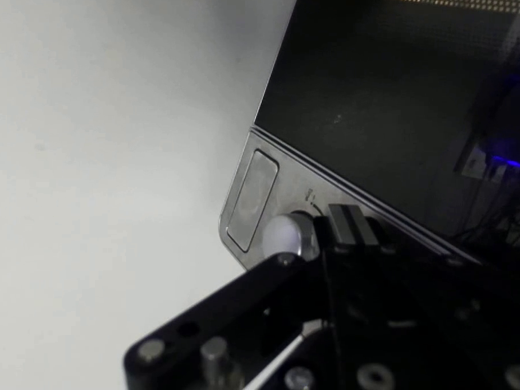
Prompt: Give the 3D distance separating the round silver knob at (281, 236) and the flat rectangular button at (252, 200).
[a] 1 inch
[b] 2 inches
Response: b

